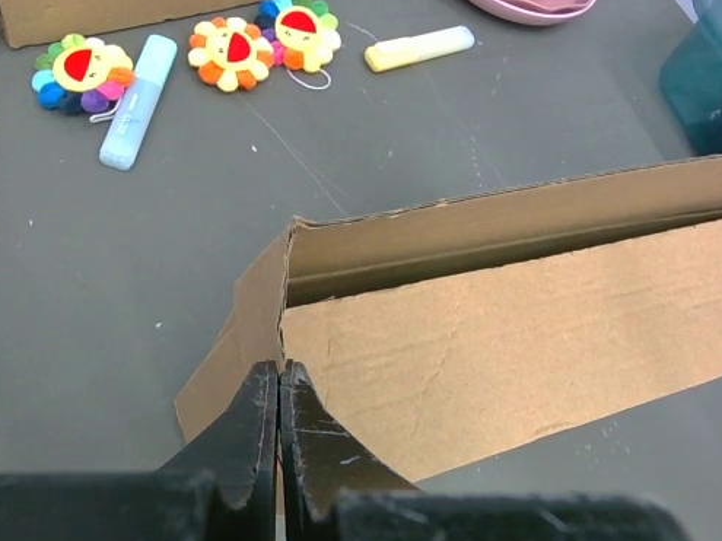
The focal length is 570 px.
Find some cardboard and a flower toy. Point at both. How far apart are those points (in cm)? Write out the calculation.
Cardboard: pixel (463, 331), depth ≈ 18.9 cm
Flower toy: pixel (232, 56), depth ≈ 43.7 cm
Difference across the image ≈ 22.2 cm
Depth difference = 43.7 − 18.9 = 24.8 cm
Total distance = √(difference across the image² + depth difference²) = √(22.2² + 24.8²) = 33.3 cm
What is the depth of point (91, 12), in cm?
41.8
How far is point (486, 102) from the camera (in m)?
0.514
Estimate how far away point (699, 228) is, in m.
0.227
